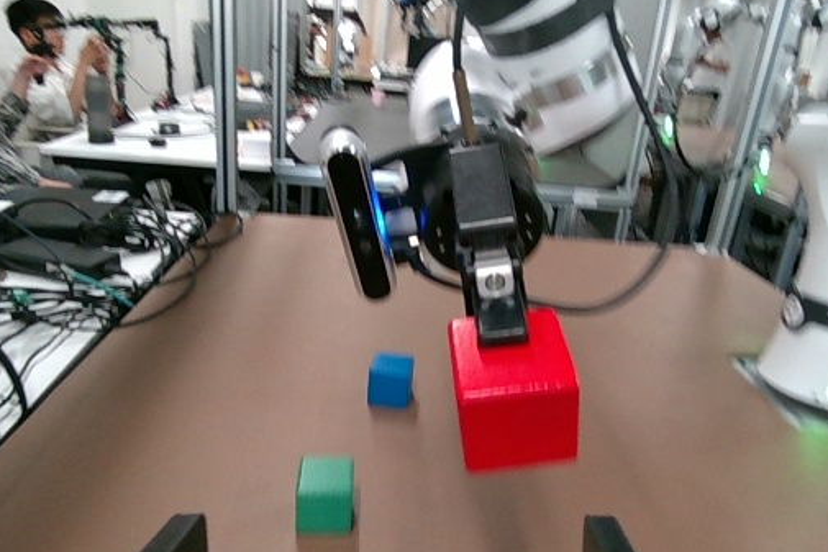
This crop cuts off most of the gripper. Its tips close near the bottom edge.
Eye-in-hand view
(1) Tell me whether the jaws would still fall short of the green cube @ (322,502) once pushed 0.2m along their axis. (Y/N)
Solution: Y.
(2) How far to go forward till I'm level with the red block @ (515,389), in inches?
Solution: Around 6.1in.
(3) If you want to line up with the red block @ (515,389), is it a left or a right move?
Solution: Right.
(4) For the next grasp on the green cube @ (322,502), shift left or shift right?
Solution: Left.
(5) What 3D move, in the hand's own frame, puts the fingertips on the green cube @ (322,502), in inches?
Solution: 3.7in to the left; 6.6in down; 15.6in forward.
